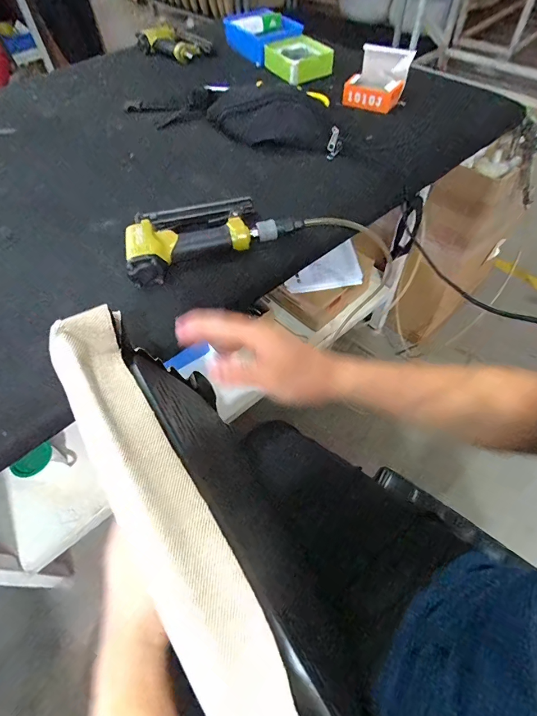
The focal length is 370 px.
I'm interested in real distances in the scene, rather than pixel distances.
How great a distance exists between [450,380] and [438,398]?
0.021 meters

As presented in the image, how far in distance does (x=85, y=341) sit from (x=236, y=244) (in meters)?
0.298

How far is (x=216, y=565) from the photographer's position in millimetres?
214

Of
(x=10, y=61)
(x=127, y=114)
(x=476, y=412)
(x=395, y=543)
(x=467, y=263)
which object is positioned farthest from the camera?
(x=10, y=61)

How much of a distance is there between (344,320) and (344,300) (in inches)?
2.30

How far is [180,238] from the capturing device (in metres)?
0.515

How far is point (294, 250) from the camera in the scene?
21.88 inches

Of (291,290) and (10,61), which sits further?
(10,61)

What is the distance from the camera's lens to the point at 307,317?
1.076 meters

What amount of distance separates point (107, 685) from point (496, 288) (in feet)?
4.894

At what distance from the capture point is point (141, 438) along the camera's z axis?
0.820ft

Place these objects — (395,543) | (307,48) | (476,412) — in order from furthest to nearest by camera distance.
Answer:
1. (307,48)
2. (395,543)
3. (476,412)

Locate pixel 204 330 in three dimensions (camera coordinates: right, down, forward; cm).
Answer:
(-6.3, -2.7, 36.1)

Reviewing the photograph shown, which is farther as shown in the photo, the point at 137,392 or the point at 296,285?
the point at 296,285

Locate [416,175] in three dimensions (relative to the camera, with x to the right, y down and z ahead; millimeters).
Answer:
(409, -506, 1014)

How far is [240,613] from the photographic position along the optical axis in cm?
20.2

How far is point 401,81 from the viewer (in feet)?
2.419

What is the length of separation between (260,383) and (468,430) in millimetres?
224

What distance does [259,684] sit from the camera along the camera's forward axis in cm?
21.5

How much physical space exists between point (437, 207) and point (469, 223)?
11.9 centimetres

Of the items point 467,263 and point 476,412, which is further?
point 467,263

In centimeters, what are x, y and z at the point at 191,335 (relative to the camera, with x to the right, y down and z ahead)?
(-7.6, -2.2, 36.4)

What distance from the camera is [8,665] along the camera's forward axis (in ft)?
2.931
